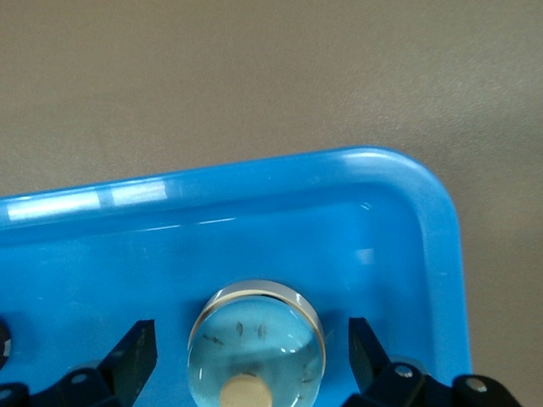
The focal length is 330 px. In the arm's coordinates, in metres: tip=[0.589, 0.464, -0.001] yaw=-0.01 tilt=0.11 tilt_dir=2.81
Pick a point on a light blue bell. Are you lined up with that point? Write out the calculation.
Light blue bell: pixel (255, 339)
Going straight down, the gripper lands at: (251, 324)
Error right in the picture ≈ 0.007 m
Error up in the picture ≈ 0.009 m (measured parallel to the ground, though from here the point appears below the landing spot)
Picture right, in the arm's axes = (cos(yaw), sin(yaw)) = (cos(-0.01), sin(-0.01)) = (1.000, -0.010)
Picture up, in the arm's axes = (-sin(yaw), cos(yaw)) = (0.010, 1.000)
Move = error right · picture right + error up · picture up = 0.007 · (1.000, -0.010) + 0.009 · (0.010, 1.000) = (0.007, 0.009) m
Goal = tip + move = (0.589, 0.464) + (0.007, 0.009) = (0.596, 0.473) m
Distance to move = √(0.007² + 0.009²) = 0.011 m
Lined up (within 0.02 m)? 0.011 < 0.02, so yes
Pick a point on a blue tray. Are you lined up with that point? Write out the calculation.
Blue tray: pixel (255, 173)
Going straight down, the gripper lands at: (251, 324)
Error right in the picture ≈ 0.008 m
Error up in the picture ≈ 0.075 m
Picture right, in the arm's axes = (cos(yaw), sin(yaw)) = (cos(-0.01), sin(-0.01)) = (1.000, -0.010)
Picture up, in the arm's axes = (-sin(yaw), cos(yaw)) = (0.010, 1.000)
Move = error right · picture right + error up · picture up = 0.008 · (1.000, -0.010) + 0.075 · (0.010, 1.000) = (0.009, 0.075) m
Goal = tip + move = (0.589, 0.464) + (0.009, 0.075) = (0.598, 0.539) m
Distance to move = √(0.009² + 0.075²) = 0.076 m
Lined up (within 0.02 m)? 0.076 ≥ 0.02, so no
